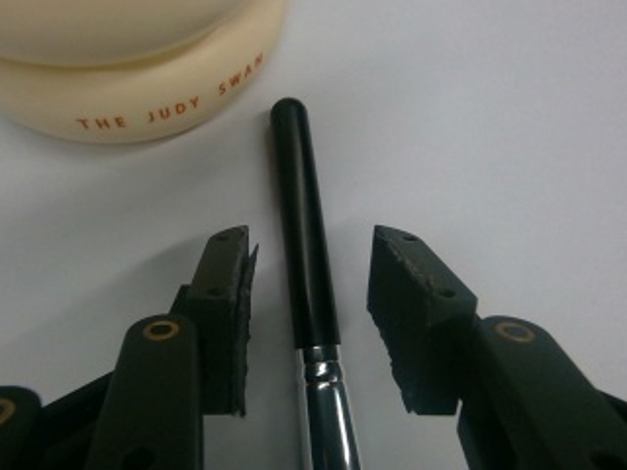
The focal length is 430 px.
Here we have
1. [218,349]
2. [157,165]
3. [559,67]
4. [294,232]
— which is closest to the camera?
[218,349]

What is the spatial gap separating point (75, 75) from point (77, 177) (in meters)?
0.04

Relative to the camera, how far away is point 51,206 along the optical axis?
0.382 feet

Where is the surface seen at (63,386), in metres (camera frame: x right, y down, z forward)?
(-0.064, 0.039, 0.103)

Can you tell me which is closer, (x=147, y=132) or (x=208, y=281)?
(x=208, y=281)

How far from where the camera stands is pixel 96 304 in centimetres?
11.0

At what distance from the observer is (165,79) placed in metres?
0.10

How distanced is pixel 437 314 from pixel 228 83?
3.17 inches

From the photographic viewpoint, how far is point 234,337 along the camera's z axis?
0.241 feet

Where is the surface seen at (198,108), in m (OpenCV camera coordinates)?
(-0.031, -0.034, 0.113)

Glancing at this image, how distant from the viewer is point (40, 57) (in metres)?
0.08

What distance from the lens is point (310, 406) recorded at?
0.321 ft

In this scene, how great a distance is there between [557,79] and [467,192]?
0.06 m

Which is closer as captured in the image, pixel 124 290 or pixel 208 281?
pixel 208 281

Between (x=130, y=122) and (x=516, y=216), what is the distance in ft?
0.38

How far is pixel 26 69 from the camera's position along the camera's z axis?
91 mm

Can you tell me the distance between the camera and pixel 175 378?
5.9 centimetres
